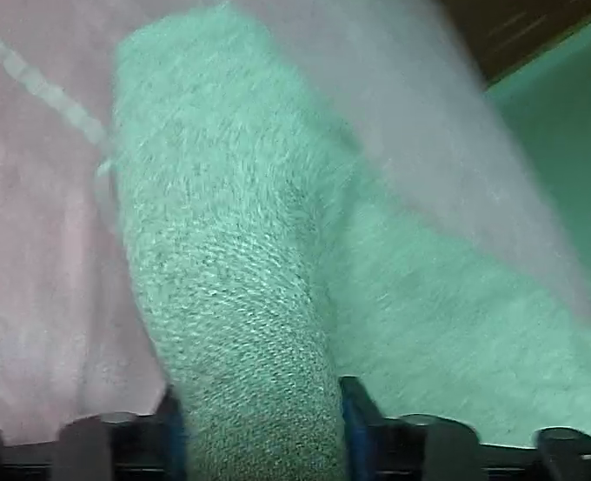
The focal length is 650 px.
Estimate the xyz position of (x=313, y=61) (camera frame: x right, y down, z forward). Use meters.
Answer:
(0.012, -0.118, 0.422)

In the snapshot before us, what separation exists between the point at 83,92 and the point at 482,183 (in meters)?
0.57

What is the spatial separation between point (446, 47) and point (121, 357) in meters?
1.02

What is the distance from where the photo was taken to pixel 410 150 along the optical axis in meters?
0.51

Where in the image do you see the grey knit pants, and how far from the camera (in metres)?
(234, 243), 0.139 metres

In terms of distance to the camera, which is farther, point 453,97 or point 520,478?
point 453,97

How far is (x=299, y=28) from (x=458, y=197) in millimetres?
218

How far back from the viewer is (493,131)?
95.5 cm

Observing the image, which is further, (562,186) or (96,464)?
(562,186)

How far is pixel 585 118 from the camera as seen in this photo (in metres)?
2.80

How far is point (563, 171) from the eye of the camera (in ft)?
9.14

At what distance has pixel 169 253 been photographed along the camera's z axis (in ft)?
0.45

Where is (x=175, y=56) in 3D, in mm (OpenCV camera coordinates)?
(-36, -56, 190)

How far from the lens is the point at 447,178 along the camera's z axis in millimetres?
555

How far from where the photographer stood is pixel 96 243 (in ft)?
0.55

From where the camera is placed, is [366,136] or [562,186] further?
[562,186]

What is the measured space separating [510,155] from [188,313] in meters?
0.93

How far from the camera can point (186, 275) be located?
0.441 feet
